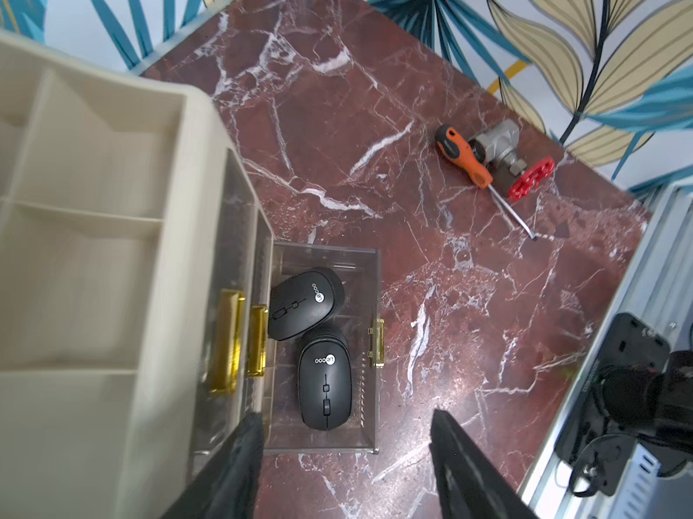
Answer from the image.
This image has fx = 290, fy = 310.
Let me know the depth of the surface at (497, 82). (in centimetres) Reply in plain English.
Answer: Roughly 50.0 centimeters.
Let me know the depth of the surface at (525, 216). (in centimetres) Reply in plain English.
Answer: Roughly 41.7 centimeters.
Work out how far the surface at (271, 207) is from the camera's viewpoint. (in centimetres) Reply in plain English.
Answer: Depth: 38.8 centimeters.
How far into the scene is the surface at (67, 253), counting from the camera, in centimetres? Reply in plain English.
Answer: Looks like 12.2 centimeters.
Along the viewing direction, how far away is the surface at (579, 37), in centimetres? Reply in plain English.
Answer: I'd estimate 38.3 centimeters.
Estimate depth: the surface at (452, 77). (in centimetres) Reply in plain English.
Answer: That's 46.4 centimeters.
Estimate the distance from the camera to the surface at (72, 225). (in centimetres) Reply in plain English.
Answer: That's 11.9 centimeters.
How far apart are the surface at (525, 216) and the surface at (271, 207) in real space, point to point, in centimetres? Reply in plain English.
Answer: Estimated: 35.7 centimeters.
